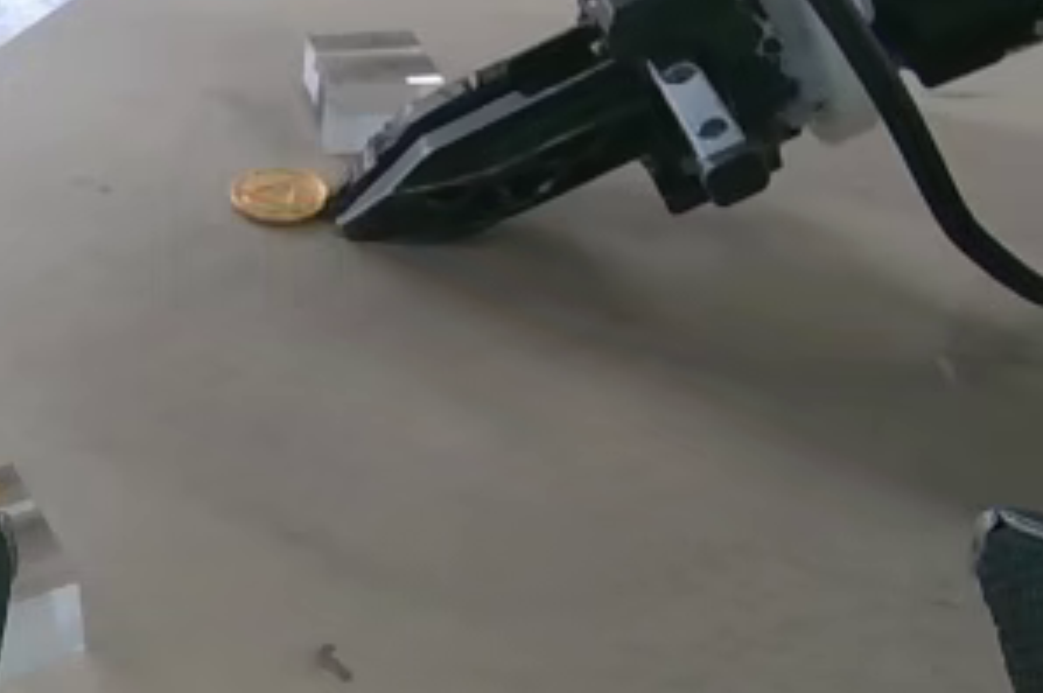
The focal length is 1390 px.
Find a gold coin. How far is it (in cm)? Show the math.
Location: (281, 194)
Edge pixels: (232, 196), (327, 196)
Apparent span = 327 - 232 = 95 px
True span ≈ 2.2 cm
Distance from the camera = focal length · true span / apparent span = 1390 · 2.2 / 95 = 32.2 cm
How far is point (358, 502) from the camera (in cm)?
25.5
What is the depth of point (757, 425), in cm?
28.1
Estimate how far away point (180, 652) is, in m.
0.225
